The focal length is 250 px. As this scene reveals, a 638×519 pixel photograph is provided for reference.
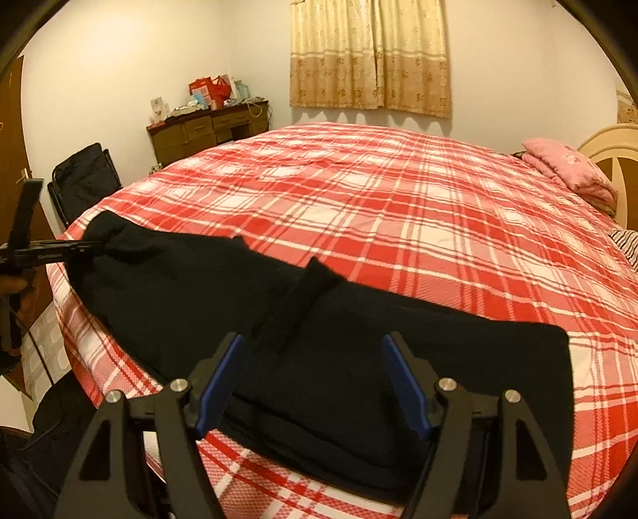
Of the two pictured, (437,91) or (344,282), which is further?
(437,91)

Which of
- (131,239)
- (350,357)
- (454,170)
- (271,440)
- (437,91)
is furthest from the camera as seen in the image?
(437,91)

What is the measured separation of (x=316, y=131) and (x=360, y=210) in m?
0.890

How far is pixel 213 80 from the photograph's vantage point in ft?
5.756

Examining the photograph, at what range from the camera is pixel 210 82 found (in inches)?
67.79

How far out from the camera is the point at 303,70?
1.773m

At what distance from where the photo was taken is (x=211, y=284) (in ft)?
0.702

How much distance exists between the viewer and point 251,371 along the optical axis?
0.496ft

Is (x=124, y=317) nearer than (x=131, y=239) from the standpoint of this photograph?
Yes

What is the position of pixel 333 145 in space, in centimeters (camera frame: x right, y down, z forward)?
(6.9, -41.1, 71.5)

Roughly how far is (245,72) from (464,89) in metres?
2.286

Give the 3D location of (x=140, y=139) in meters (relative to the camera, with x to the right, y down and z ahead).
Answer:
(-1.548, -1.213, 1.563)

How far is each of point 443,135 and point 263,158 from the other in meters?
1.910

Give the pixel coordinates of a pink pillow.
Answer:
[566,168]

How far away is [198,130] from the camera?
5.229ft

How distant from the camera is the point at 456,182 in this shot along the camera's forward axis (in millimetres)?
446

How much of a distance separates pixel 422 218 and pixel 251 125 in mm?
2410

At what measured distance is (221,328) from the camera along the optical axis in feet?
0.595
